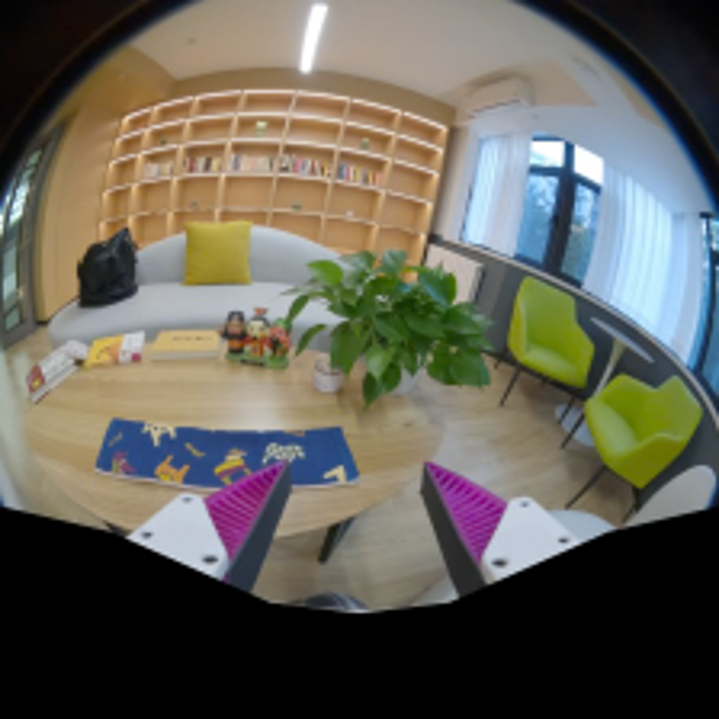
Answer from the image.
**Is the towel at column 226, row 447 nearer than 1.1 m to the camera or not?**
Yes.

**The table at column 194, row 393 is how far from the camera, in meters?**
0.546 m.

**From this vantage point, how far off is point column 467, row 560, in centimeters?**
7.1 cm.

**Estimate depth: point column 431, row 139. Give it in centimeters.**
250.6 cm.

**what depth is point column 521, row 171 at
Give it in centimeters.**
201.0 cm.

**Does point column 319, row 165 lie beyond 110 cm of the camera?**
Yes.

